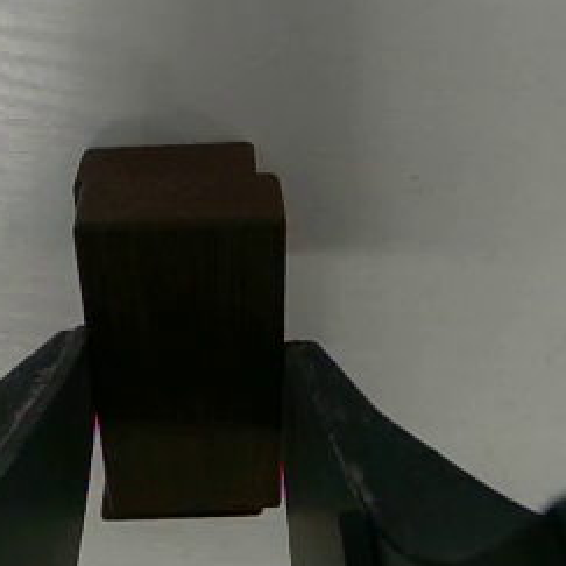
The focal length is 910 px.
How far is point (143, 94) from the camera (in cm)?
15.2
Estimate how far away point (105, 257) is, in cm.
12.9
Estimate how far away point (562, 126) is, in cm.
15.6
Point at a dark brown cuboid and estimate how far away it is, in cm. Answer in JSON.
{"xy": [178, 231], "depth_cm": 12.7}
